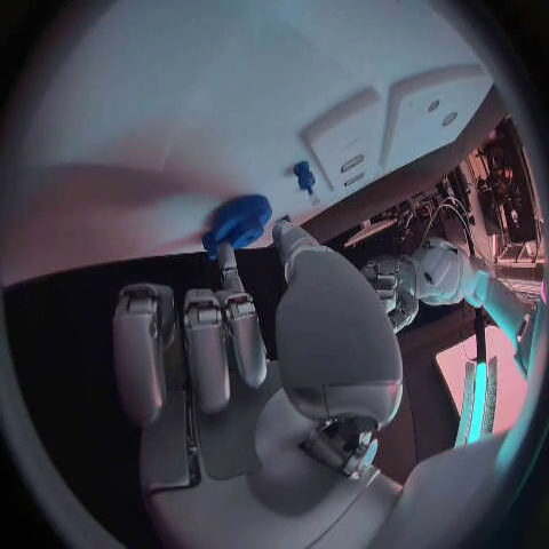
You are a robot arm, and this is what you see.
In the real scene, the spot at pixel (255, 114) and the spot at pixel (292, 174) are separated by 2.6 inches, point to point.
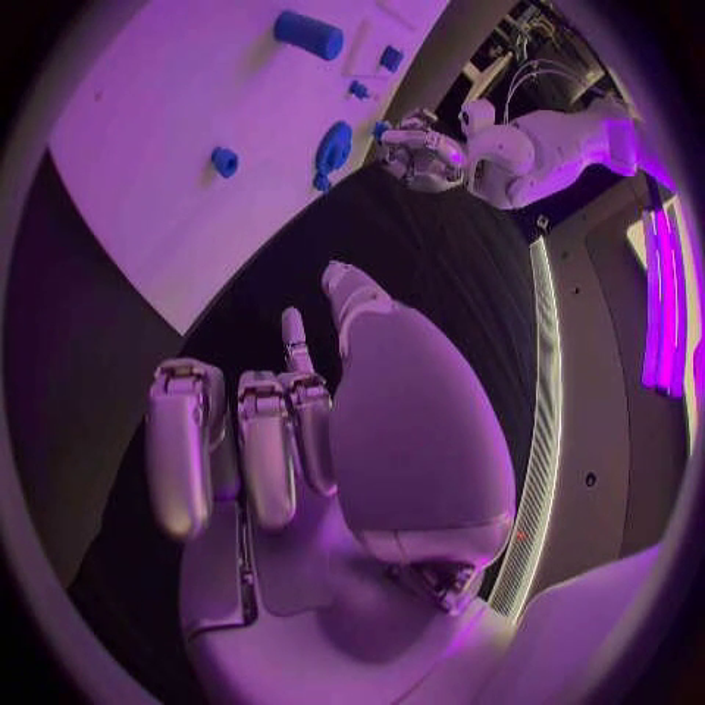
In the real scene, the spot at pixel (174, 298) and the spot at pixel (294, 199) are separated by 6.9 inches, point to point.
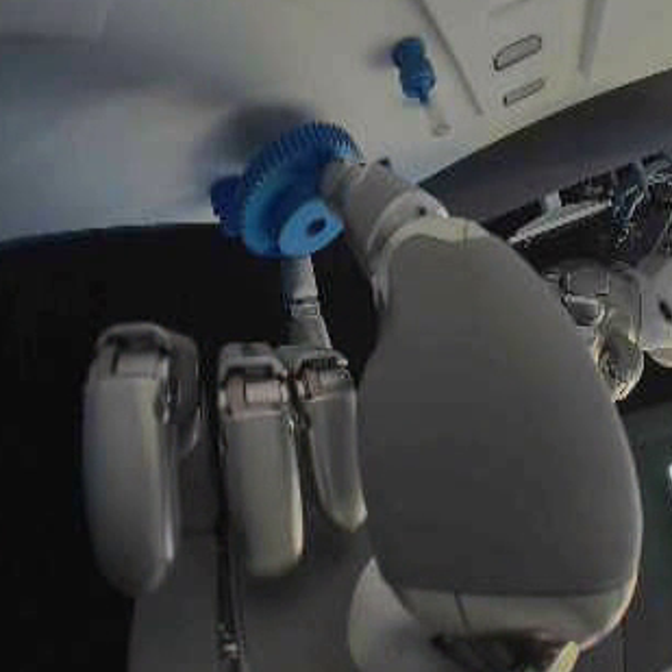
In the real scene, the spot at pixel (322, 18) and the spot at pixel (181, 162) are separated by 3.2 inches, point to point.
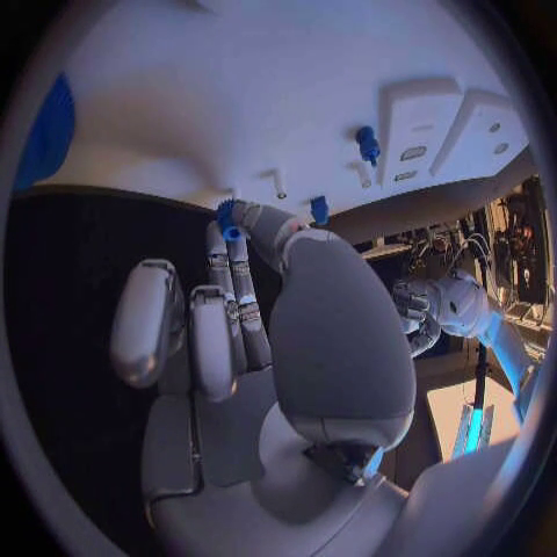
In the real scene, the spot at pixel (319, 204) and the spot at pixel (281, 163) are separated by 3.2 inches, point to point.
